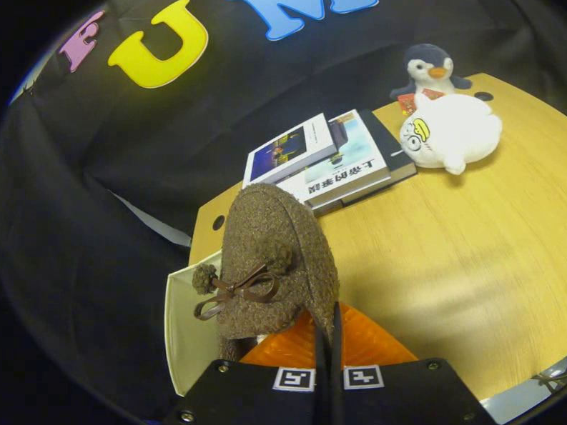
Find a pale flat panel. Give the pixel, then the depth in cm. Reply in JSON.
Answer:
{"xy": [186, 333], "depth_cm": 33.5}

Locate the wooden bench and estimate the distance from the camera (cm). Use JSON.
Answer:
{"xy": [508, 263], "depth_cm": 20.2}

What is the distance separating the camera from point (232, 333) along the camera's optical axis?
0.12 m

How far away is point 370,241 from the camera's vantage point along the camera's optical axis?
0.37m

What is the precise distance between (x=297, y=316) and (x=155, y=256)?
99.6 cm

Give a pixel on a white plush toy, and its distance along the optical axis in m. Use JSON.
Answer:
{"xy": [452, 133], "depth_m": 0.286}

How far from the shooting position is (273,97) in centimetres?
63.8

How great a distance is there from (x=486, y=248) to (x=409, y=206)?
0.527 feet

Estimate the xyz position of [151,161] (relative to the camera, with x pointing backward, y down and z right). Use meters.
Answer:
(-0.784, -0.221, -0.517)

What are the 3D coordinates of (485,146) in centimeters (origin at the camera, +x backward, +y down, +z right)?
(-26.2, -13.0, 32.0)

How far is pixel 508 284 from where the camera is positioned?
188 millimetres

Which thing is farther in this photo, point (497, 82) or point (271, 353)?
point (497, 82)

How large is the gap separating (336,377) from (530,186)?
43.1 cm

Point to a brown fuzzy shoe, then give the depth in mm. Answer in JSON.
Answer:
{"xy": [278, 263], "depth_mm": 129}

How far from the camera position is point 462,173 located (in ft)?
1.06

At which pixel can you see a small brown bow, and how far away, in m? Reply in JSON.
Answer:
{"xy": [237, 291], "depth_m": 0.137}

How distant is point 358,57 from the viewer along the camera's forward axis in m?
0.51

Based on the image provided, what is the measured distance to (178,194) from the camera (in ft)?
3.04

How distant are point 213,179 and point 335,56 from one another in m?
0.65

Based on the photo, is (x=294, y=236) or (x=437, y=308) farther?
(x=437, y=308)

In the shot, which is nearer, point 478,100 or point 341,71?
point 478,100

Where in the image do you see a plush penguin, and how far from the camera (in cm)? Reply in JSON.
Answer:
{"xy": [430, 69], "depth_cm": 29.5}

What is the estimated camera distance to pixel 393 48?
465 millimetres
